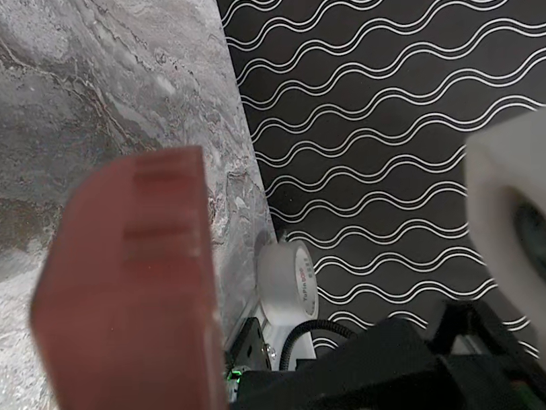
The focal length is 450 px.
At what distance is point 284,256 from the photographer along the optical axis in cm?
57.3

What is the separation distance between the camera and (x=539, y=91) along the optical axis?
0.572 metres

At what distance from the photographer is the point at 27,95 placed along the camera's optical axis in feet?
0.801

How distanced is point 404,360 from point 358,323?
1.975 ft

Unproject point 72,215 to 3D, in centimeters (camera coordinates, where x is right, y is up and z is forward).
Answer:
(-3.0, -0.1, 6.2)

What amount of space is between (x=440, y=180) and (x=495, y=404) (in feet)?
1.737

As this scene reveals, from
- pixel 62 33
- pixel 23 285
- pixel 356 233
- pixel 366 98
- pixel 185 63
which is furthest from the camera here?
pixel 356 233

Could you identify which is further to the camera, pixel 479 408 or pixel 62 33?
pixel 62 33

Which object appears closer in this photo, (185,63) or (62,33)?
(62,33)

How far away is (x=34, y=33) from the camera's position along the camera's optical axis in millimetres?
254

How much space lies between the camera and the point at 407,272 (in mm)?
677

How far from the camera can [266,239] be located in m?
0.621

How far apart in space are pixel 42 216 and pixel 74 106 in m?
0.080

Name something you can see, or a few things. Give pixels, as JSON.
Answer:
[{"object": "strip", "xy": [135, 335]}]

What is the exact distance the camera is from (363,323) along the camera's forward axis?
28.33 inches

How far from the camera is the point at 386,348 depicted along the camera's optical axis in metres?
0.140

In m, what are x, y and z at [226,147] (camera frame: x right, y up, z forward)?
(-0.059, 0.065, 0.534)

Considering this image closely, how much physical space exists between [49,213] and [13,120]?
55 mm
